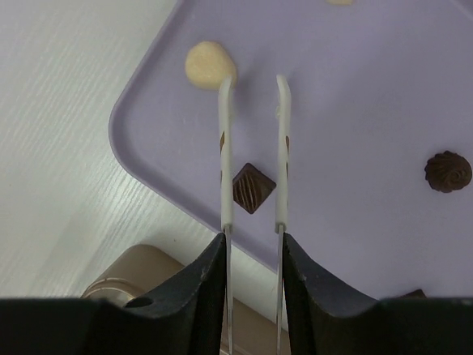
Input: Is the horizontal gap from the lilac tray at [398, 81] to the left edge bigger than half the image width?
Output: yes
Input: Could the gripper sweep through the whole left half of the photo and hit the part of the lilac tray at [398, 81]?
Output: no
